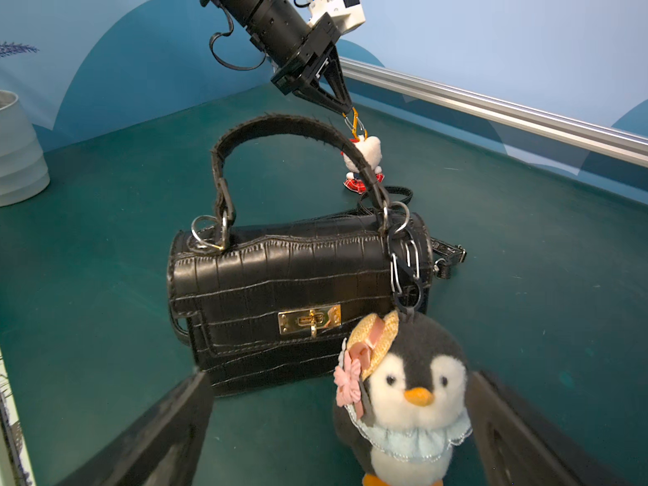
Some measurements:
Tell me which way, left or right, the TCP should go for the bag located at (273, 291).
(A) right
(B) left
B

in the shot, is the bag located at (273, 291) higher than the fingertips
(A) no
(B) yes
B

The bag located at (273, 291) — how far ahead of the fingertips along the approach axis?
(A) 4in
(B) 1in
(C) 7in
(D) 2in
A

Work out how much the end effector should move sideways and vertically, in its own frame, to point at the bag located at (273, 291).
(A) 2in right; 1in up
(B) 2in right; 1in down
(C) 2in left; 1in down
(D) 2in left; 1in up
C

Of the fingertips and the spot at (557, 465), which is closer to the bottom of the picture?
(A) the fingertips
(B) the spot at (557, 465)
B

